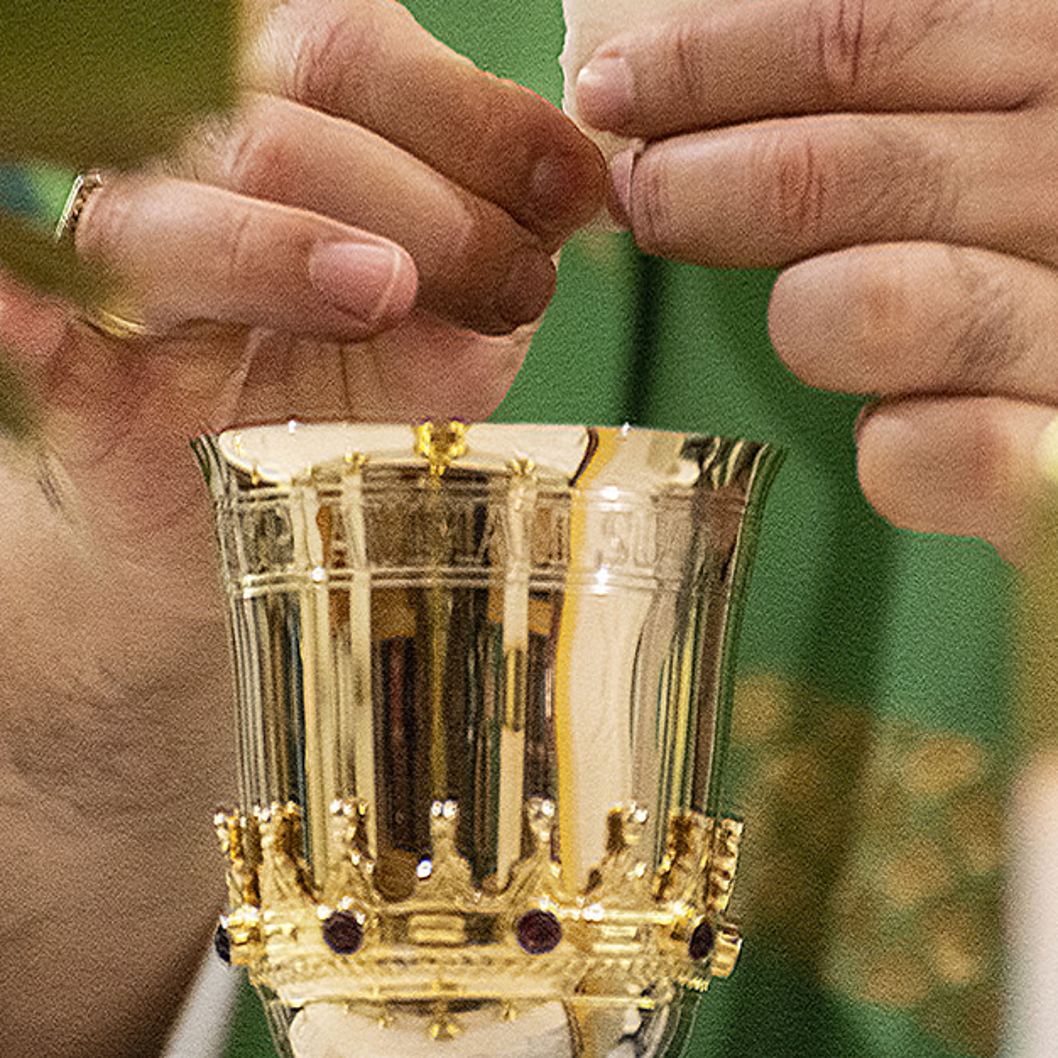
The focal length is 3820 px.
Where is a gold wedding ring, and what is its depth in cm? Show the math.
Position in the image: (65, 237)
Edge pixels: (73, 179), (122, 338)
Span in the image = √((122 - 73)² + (338 - 179)²) = 166 px
Actual span ≈ 2.2 cm
Distance from the camera = focal length × actual span / span in the image = 3820 × 2.2 / 166 = 50.6 cm
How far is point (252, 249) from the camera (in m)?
0.570
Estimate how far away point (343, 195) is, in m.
0.593
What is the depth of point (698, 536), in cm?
49.7
